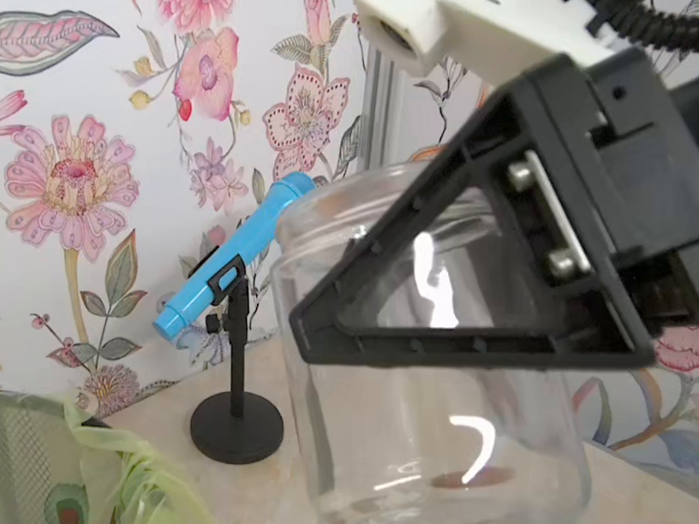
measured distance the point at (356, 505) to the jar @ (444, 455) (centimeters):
2.7
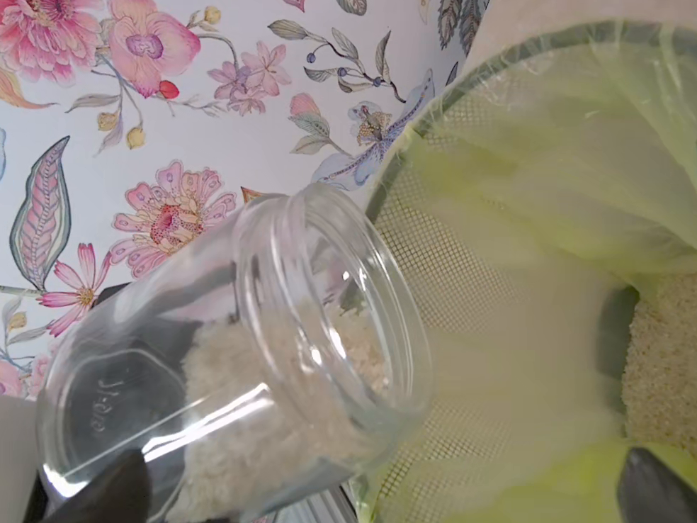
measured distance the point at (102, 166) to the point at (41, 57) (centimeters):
11.6
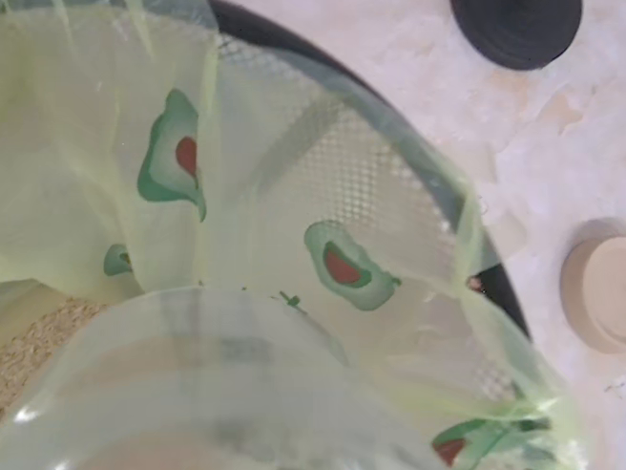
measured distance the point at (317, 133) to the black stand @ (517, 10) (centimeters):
40.8
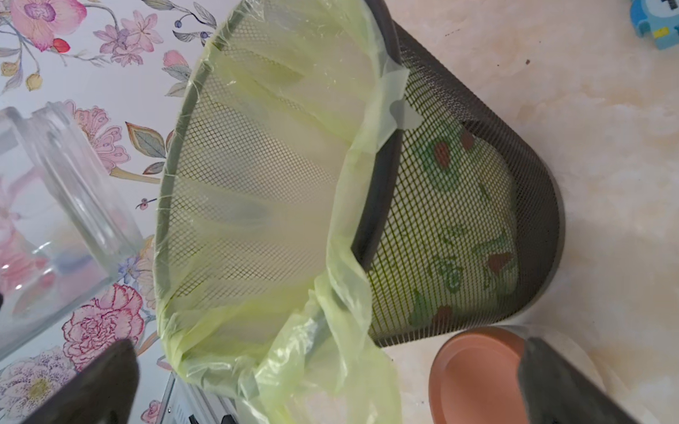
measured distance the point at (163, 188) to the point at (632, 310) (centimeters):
36.7
